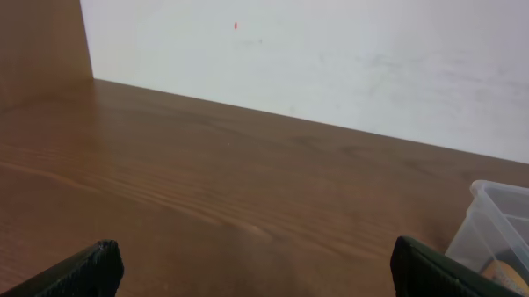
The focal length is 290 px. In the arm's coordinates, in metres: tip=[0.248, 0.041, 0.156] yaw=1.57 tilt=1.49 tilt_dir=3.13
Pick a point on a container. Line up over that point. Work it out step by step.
Container: at (489, 248)
Spot straight below the gripper: below the image
Gap right in the image ≈ 0.215 m
Gap up in the image ≈ 0.098 m
Image right, in the arm's axes = (cos(yaw), sin(yaw)) = (cos(1.57), sin(1.57)) = (0.001, 1.000)
Image up, in the arm's axes = (-sin(yaw), cos(yaw)) = (-1.000, 0.001)
Move = gap right × image right + gap up × image up = 0.215 × (0.001, 1.000) + 0.098 × (-1.000, 0.001) = (-0.098, 0.215) m
New position = tip + move = (0.248, 0.041) + (-0.098, 0.215) = (0.150, 0.256) m
Length of the move = √((-0.098)² + 0.215²) = 0.236 m
Already lined up (within 0.02 m)? 0.236 ≥ 0.02, so no
